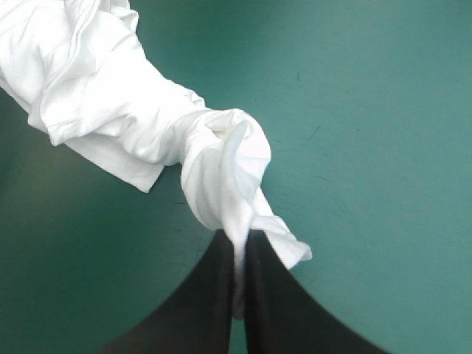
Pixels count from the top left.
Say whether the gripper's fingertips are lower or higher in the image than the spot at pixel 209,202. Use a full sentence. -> The gripper's fingertips are lower in the image.
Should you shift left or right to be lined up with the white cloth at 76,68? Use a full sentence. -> To center on the white cloth at 76,68, the arm must translate left.
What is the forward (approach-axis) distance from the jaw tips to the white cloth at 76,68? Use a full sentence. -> The white cloth at 76,68 lies ahead of the gripper tips, along the gripper axis, by 14.4 cm.
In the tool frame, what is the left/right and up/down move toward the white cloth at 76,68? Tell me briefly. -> You'd move 10.7 cm to the left and 4.4 cm up.
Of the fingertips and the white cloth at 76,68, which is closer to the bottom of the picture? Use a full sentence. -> The fingertips are nearer the bottom of the picture than the white cloth at 76,68.
